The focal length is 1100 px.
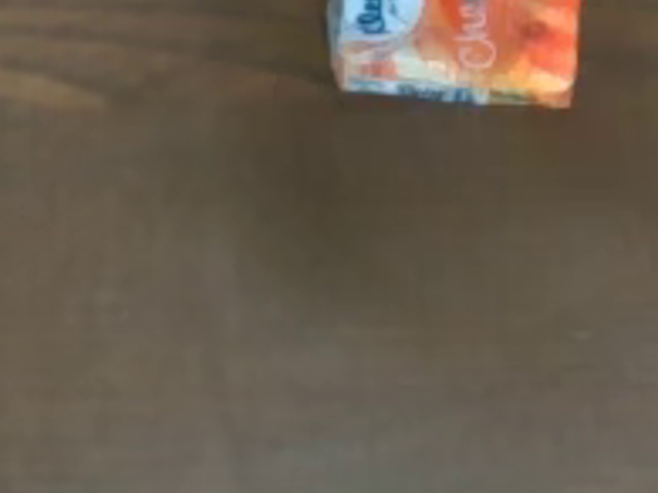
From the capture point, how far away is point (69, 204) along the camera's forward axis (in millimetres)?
356

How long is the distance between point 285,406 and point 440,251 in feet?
0.225

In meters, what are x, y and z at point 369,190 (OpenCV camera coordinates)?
(0.013, -0.017, 0.350)

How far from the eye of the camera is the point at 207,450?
337mm

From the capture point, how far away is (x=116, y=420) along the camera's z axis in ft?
1.119

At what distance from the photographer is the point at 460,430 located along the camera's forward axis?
0.333 m

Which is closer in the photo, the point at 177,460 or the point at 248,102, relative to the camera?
the point at 177,460

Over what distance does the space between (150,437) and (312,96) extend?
0.393ft

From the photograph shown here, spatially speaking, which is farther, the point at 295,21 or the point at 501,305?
the point at 295,21

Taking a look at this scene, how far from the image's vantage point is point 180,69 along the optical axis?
1.189 ft

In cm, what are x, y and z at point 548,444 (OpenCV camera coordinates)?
(6.7, 6.1, 33.0)

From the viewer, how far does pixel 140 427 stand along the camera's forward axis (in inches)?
13.39

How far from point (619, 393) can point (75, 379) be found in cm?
16.9

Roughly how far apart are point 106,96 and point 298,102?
6.3cm

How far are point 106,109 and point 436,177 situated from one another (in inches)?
4.29

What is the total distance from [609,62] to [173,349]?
0.165 m

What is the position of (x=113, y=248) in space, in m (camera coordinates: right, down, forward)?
(-0.068, 0.001, 0.352)

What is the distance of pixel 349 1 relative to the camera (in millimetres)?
335

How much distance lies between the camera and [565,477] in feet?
1.075

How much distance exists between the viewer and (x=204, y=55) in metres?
0.363
